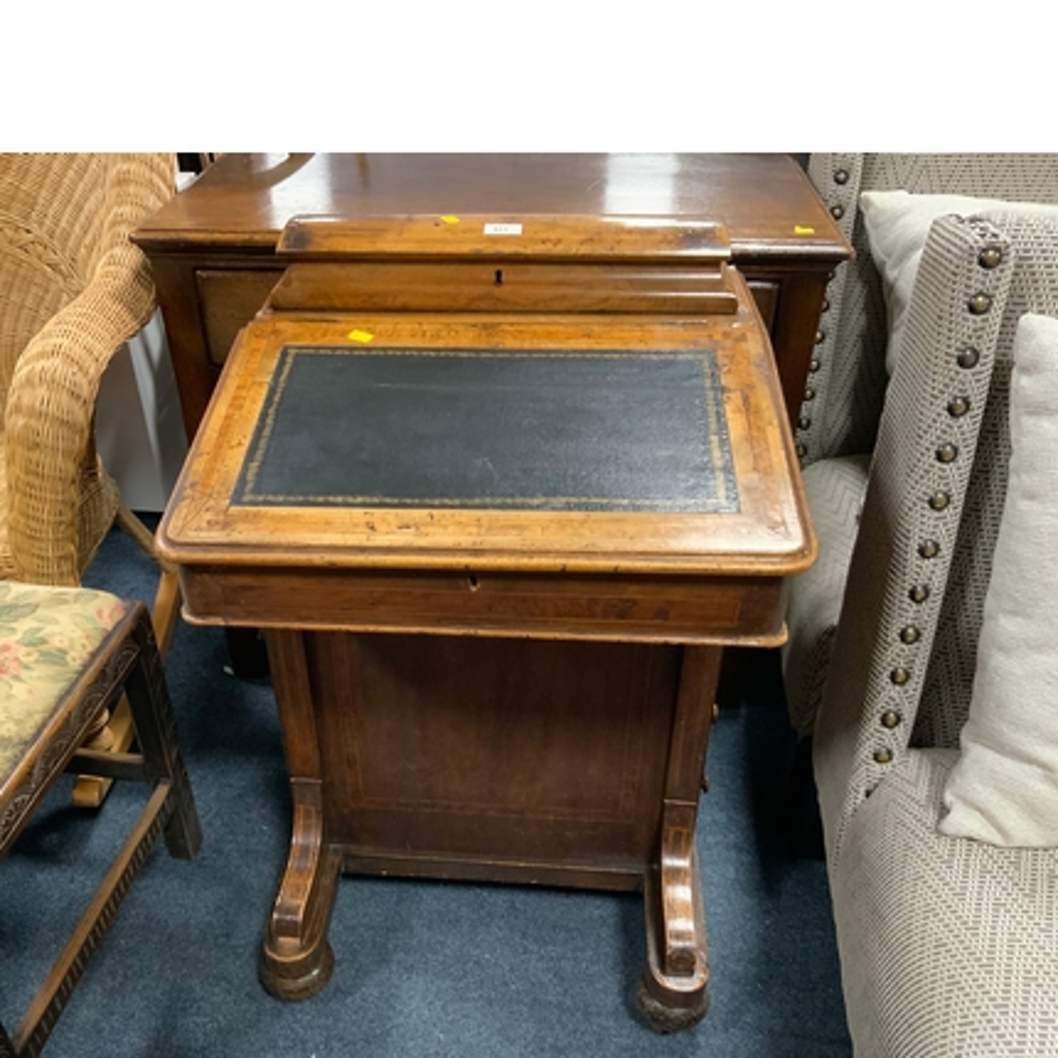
- the sloped desk top/the surface at (50, 210) farther from lens: the surface at (50, 210)
- farther item, the wooden drawer front at (495, 604) vs the wooden sideboard: the wooden sideboard
- point-to-point distance the wooden drawer front at (495, 604)–the armchair arm at (909, 517): 41 centimetres
- farther from lens, the surface at (57, 247) or the armchair arm at (909, 517): the surface at (57, 247)
